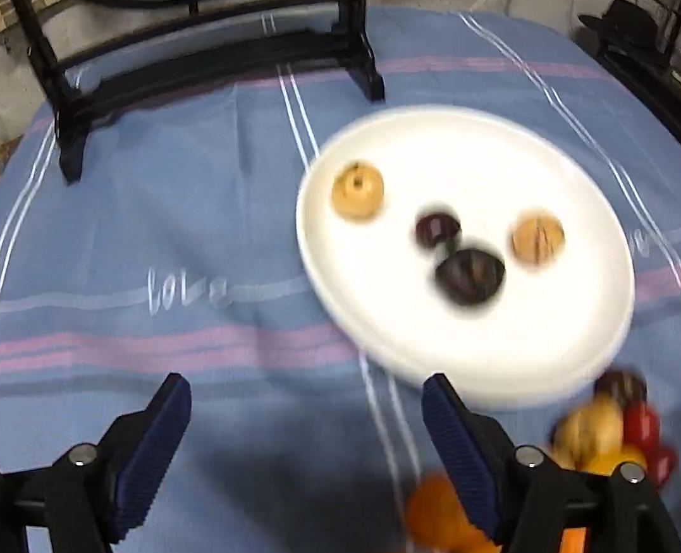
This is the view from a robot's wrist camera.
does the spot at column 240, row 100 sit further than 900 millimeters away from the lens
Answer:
No.
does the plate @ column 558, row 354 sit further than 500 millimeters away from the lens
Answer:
No.
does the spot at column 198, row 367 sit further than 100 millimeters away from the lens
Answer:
Yes.
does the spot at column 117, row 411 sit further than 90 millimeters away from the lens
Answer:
Yes.
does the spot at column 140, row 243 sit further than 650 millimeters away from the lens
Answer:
No.
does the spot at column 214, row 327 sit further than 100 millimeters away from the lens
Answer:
Yes.
